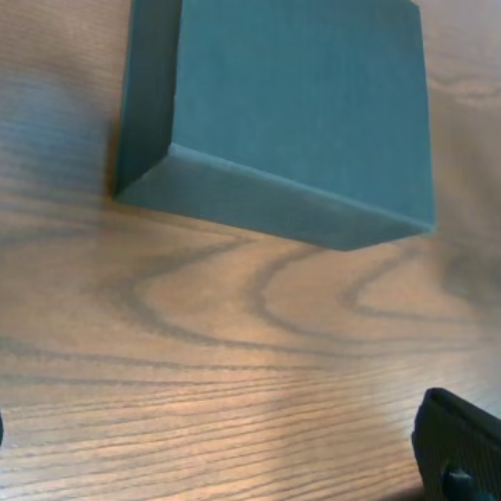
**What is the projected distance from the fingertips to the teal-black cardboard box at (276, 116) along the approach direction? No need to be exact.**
Along the gripper's pointing direction, the teal-black cardboard box lies ahead of the fingertips by 18 cm.

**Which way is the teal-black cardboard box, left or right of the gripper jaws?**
With respect to the fingers, the teal-black cardboard box is located on the right.

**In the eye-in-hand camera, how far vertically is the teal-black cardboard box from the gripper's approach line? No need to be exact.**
In the eye-in-hand camera, the up/down gap between the gripper's aim and the teal-black cardboard box is 3 cm up.

